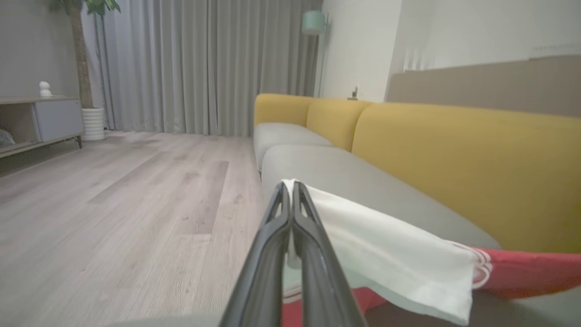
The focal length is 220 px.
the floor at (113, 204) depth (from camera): 1.21 m
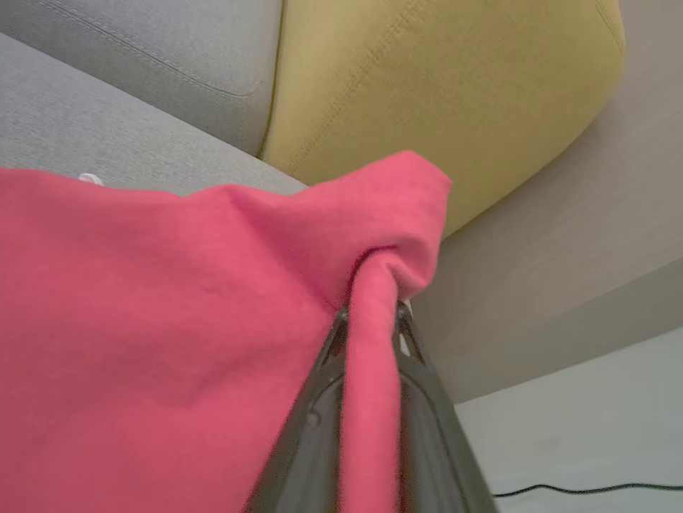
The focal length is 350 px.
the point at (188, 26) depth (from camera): 0.45 m
